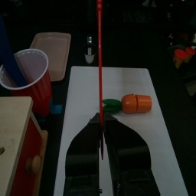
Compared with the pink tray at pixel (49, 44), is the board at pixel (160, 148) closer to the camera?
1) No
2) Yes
2

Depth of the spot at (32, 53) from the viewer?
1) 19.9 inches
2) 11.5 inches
2

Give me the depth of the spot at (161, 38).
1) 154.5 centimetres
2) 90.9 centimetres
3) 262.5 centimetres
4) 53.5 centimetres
4

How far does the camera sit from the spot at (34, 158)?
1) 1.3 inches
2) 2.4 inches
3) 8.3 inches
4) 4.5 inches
3

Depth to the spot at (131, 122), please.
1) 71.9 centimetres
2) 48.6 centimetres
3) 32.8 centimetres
3

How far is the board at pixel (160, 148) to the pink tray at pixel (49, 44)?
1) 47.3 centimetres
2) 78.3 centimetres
1

